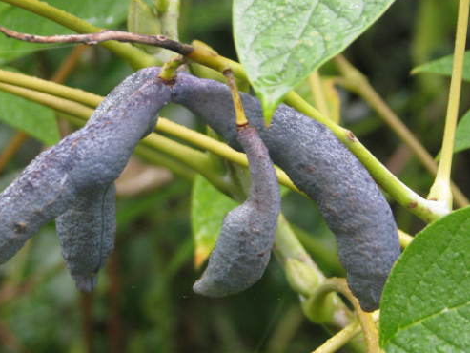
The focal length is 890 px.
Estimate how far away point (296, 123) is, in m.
0.30
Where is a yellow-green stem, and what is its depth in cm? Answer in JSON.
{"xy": [373, 165], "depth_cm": 33.6}
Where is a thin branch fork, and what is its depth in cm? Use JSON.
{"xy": [131, 37], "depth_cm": 30.1}
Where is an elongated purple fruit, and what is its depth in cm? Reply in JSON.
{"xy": [313, 178], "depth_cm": 30.0}
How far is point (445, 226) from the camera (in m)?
0.31
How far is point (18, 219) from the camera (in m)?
0.28
